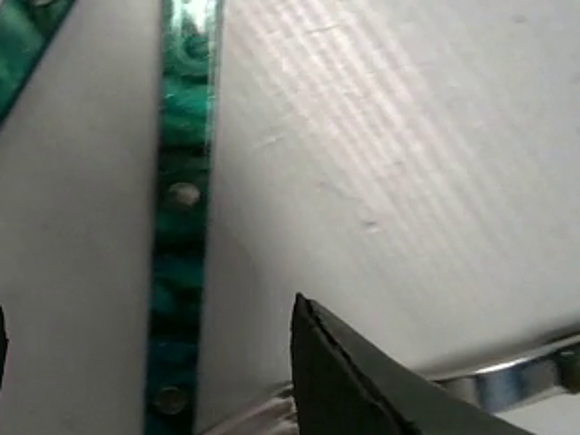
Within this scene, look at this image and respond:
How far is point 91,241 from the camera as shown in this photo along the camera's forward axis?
0.535ft

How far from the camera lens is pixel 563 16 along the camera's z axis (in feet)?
0.56

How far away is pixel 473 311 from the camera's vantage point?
0.18m

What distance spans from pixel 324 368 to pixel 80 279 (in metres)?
0.07

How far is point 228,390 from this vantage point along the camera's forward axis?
0.17 m

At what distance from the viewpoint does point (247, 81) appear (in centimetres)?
16.2

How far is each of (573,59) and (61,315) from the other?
0.13 m

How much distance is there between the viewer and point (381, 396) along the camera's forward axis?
0.10 m

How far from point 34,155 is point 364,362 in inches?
3.54

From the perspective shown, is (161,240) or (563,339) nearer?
(161,240)

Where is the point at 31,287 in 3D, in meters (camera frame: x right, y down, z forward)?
(-0.059, 0.016, 0.163)

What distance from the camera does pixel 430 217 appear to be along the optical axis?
0.17 meters

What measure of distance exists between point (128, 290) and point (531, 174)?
95 mm

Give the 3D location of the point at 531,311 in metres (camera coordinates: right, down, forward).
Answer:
(0.056, 0.022, 0.181)

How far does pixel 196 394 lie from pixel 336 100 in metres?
0.07

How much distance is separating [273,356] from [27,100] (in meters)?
0.08

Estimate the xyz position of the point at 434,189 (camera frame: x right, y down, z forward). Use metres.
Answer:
(0.032, -0.006, 0.172)

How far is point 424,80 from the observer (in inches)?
6.60

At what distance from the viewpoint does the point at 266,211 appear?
0.17 m
